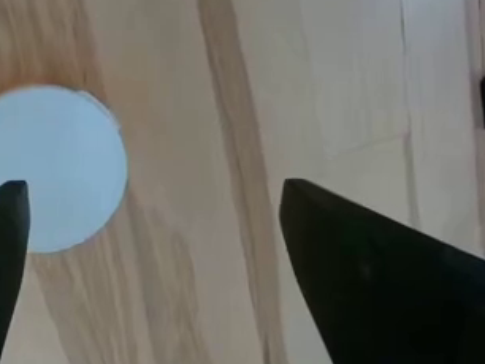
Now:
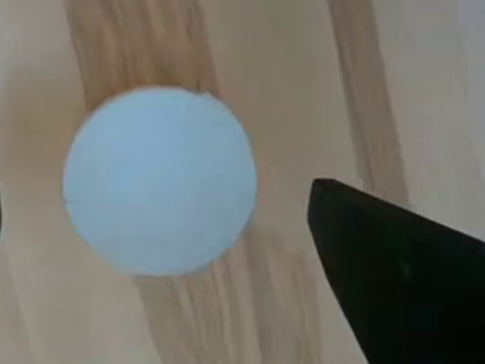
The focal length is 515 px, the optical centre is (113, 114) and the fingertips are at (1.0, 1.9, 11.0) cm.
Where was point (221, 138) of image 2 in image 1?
[97, 132]
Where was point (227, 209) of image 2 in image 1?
[101, 194]
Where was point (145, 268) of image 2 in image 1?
[37, 247]
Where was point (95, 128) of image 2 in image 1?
out of view
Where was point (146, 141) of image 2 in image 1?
[31, 134]
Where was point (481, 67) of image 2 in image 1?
[322, 62]
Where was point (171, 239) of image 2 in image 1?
[55, 219]
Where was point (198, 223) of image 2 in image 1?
[79, 205]
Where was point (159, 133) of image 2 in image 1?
[42, 127]
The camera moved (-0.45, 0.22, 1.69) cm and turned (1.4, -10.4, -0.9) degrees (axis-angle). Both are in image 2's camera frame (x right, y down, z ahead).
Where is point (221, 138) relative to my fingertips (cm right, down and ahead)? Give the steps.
Match in image 1: (97, 132)
Lens distortion: small
Without the rotation = (97, 132) rotated by (-1.4, 10.4, 0.9) degrees = (191, 145)
Parallax in x = 191 - 221 = -30 px
Pixels from centre = 191 - 113 = 78 px
Depth = (focal length × move right - pixels from centre × move ahead) / parallax = (515 × (-0.45) - 78 × 1.69) / (-30) = (-231.75 - 131.82) / (-30) = -363.57 / (-30) = 12.1 cm
Right of the camera = (x - centre x) × depth / focal length = (221 - 113) × 12.1 / 515 = 2.5 cm
Down from the camera = (y - centre y) × depth / focal length = (138 - 114) × 12.1 / 515 = 0.6 cm
From the fingertips = (right, down, depth) - fingertips = (2.5, 0.6, 12.1) - (1.0, 1.9, 11.0) = (1.5, -1.3, 1.1) cm
Would the fingertips close on that exact spot? no
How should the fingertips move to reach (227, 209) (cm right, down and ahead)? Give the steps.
Match in image 1: (101, 194)
Lens distortion: small
Without the rotation = (101, 194) rotated by (-1.4, 10.4, 0.9) degrees = (194, 209)
Parallax in x = 194 - 227 = -33 px
Pixels from centre = 194 - 113 = 81 px
Depth = (focal length × move right - pixels from centre × move ahead) / parallax = (515 × (-0.45) - 81 × 1.69) / (-33) = (-231.75 - 136.89) / (-33) = -368.64 / (-33) = 11.2 cm
Right of the camera = (x - centre x) × depth / focal length = (227 - 113) × 11.2 / 515 = 2.5 cm
Down from the camera = (y - centre y) × depth / focal length = (209 - 114) × 11.2 / 515 = 2.1 cm
From the fingertips = (right, down, depth) - fingertips = (2.5, 2.1, 11.2) - (1.0, 1.9, 11.0) = (1.5, 0.2, 0.2) cm
Would the fingertips close on that exact spot? yes
